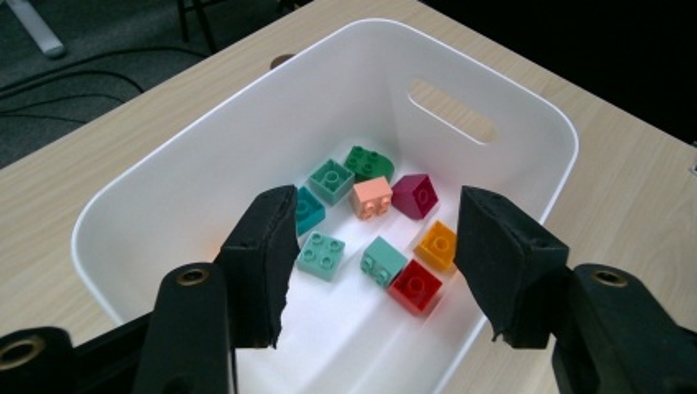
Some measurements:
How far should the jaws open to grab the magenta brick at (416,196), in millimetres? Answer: 40
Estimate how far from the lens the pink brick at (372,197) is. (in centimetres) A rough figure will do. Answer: 32
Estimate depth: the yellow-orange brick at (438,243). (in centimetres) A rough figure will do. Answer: 31
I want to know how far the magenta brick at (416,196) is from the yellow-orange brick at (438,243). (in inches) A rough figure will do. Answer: 2
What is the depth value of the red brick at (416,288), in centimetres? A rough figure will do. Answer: 29
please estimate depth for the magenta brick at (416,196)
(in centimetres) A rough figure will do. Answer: 33
